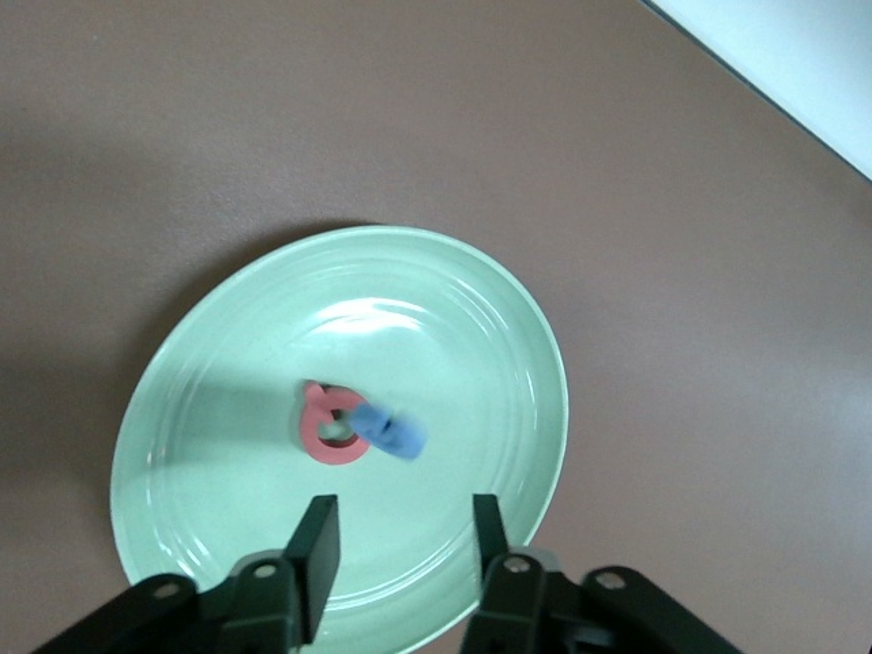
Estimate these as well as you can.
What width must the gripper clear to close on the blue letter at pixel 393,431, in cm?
approx. 1.4cm
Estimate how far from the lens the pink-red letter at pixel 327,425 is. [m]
approx. 0.225m
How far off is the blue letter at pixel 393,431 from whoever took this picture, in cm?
approx. 23.8cm
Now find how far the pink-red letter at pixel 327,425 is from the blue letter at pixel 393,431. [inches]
approx. 1.2in
